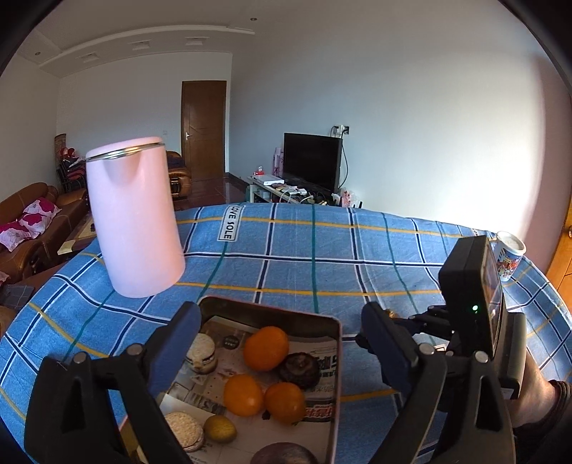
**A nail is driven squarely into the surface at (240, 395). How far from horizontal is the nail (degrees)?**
~69°.

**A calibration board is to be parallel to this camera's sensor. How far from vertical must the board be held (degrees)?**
~26°.

